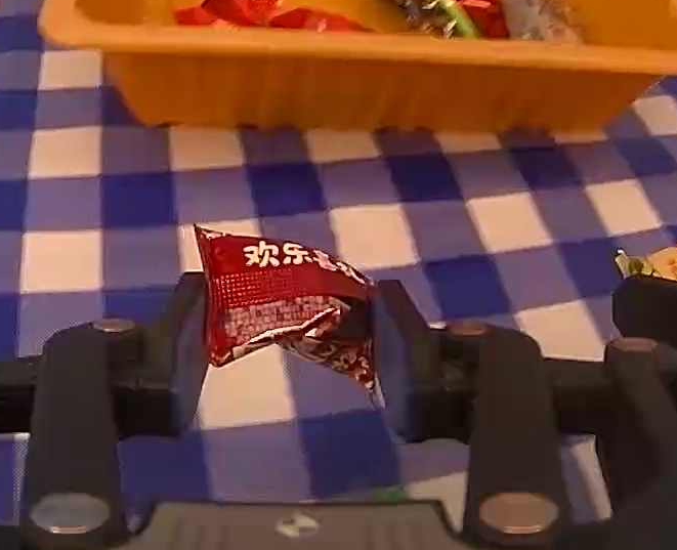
> Could you estimate how far pixel column 527, row 67 is from the camera? Reply in plain English.
Depth: 10.9 inches.
> If I'm looking through this camera, how far away is pixel column 469, row 192? Reply in plain English.
About 11.9 inches from the camera.
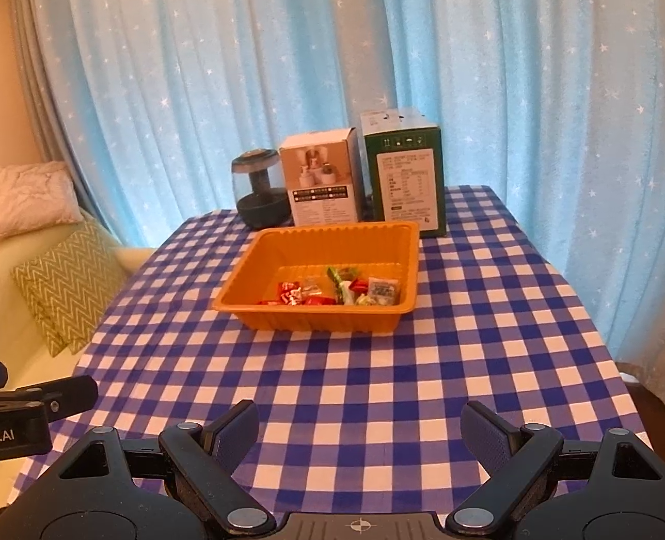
> Could you estimate how far pixel column 215, row 46 is from the camera? Reply in plain English.
Depth: 36.9 inches.
> If I'm looking through this camera, how far away is pixel column 310, row 236? Reply in plain English.
About 25.4 inches from the camera.
